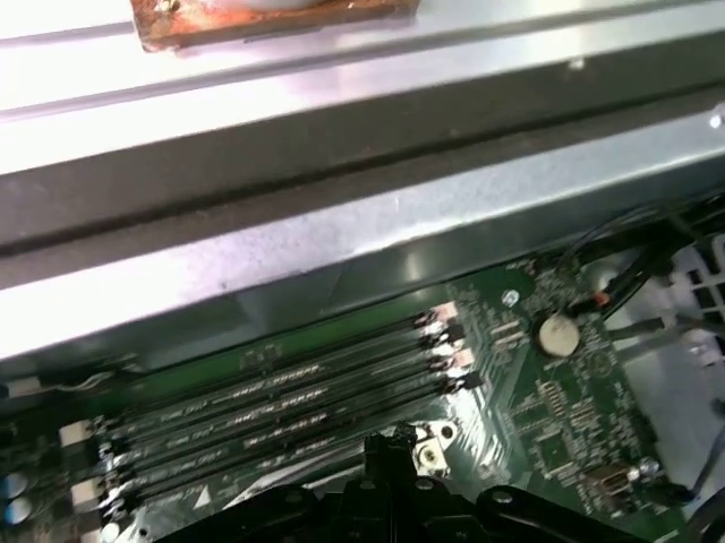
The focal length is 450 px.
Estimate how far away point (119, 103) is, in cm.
21.8
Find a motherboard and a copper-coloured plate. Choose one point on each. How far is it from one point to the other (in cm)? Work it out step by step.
Motherboard: pixel (510, 385), depth ~ 20.7 cm
Copper-coloured plate: pixel (167, 23), depth ~ 22.8 cm
Offset in the image plane ~ 24.7 cm
Depth offset = 22.8 - 20.7 = 2.1 cm
Total distance = sqrt(offset in the image plane**2 + depth offset**2) = sqrt(24.7**2 + 2.1**2) = 24.8 cm
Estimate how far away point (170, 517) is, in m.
0.172
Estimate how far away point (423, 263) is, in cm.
14.9
